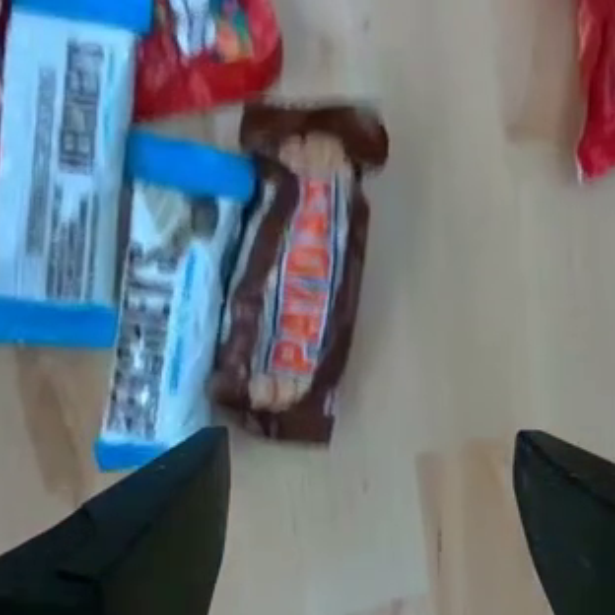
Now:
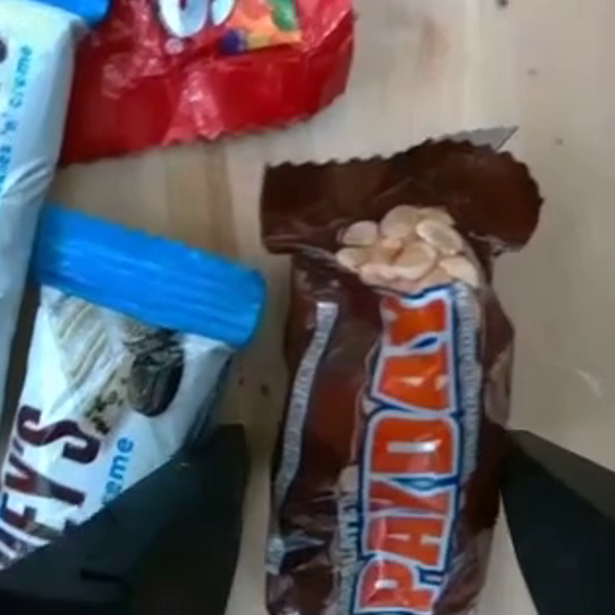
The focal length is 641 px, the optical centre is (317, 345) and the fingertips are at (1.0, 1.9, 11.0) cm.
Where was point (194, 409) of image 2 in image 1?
[225, 237]
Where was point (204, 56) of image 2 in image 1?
[201, 64]
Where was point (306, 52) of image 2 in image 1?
[256, 62]
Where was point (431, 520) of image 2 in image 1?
[315, 312]
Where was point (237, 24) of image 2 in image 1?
[218, 46]
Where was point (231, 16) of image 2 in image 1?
[215, 42]
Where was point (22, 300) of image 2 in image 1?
[120, 192]
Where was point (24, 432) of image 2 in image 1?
[133, 262]
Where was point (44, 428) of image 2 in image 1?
[145, 255]
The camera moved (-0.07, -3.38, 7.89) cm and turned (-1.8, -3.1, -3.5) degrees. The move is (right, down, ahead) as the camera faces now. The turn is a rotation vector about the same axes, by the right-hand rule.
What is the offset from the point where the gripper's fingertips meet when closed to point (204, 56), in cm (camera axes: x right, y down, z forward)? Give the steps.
Same point in image 1: (201, 64)
Lens distortion: small
With the camera's turn undone = (201, 64) rotated by (1.8, 3.1, 3.5) degrees = (253, 36)
Shift in x = 253 - 204 = 49 px
Pixels from centre = 253 - 317 = -64 px
Depth = (focal length * move right - pixels from centre * move ahead) / shift = (641 * (-0.07) - (-64) * 7.89) / 49 = (-44.87 - (-504.96)) / 49 = 460.09 / 49 = 9.4 cm
Right of the camera = (x - centre x) * depth / focal length = (204 - 317) * 9.4 / 641 = -1.7 cm
Down from the camera = (y - centre y) * depth / focal length = (56 - 345) * 9.4 / 641 = -4.2 cm
From the fingertips = (right, down, depth) - fingertips = (-1.7, -4.2, 9.4) - (1.0, 1.9, 11.0) = (-2.7, -6.1, -1.6) cm
Between the fingers? no
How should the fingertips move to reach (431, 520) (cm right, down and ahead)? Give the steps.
Same point in image 1: (315, 312)
Lens distortion: small
With the camera's turn undone = (315, 312) rotated by (1.8, 3.1, 3.5) degrees = (352, 293)
Shift in y = 293 - 520 = -227 px
Pixels from centre = 293 - 345 = -52 px
Depth = (focal length * move down - pixels from centre * move ahead) / shift = (641 * (-3.38) - (-52) * 7.89) / (-227) = (-2166.58 - (-410.28)) / (-227) = -1756.3 / (-227) = 7.7 cm
Right of the camera = (x - centre x) * depth / focal length = (431 - 317) * 7.7 / 641 = 1.4 cm
Down from the camera = (y - centre y) * depth / focal length = (520 - 345) * 7.7 / 641 = 2.1 cm
From the fingertips = (right, down, depth) - fingertips = (1.4, 2.1, 7.7) - (1.0, 1.9, 11.0) = (0.4, 0.2, -3.3) cm
Between the fingers? maybe
